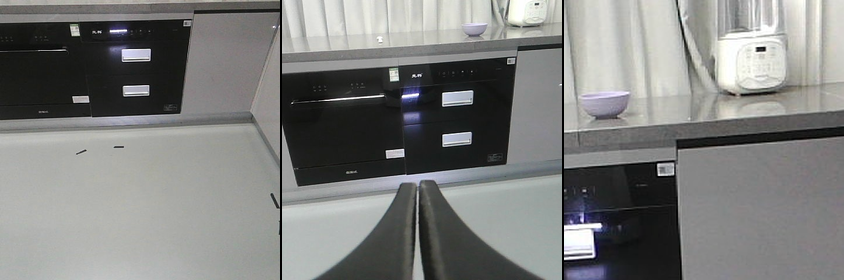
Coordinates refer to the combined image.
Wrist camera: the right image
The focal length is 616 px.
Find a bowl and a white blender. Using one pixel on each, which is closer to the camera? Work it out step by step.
Bowl: at (605, 104), depth ≈ 153.6 cm
White blender: at (751, 32), depth ≈ 181.6 cm
Compare the depths: 153.6 < 181.6
Closer: bowl
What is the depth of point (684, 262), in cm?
154.3
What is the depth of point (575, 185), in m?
1.472
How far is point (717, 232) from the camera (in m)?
1.521
